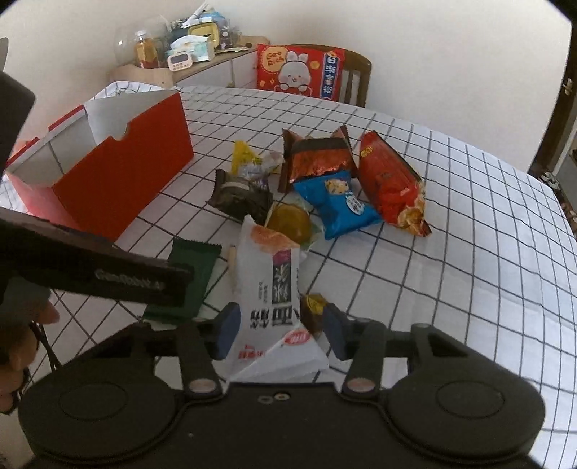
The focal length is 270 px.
Q: Could you estimate how far the small dark packet at column 239, row 197 is from the camera? No need to be exact.
A: 246mm
Q: i need the depth for the red rabbit cushion at column 289, row 69
No need to be exact.
A: 869mm
Q: Is the small dark packet at column 239, row 197's width bigger than 80mm? (Y/N)
A: N
Q: how long is the small dark packet at column 239, row 197
No need to be exact.
A: 58mm
Q: What is the direct line distance between the red rabbit cushion at column 289, row 69 and the small dark packet at column 239, row 197? No need to be exact.
A: 889mm
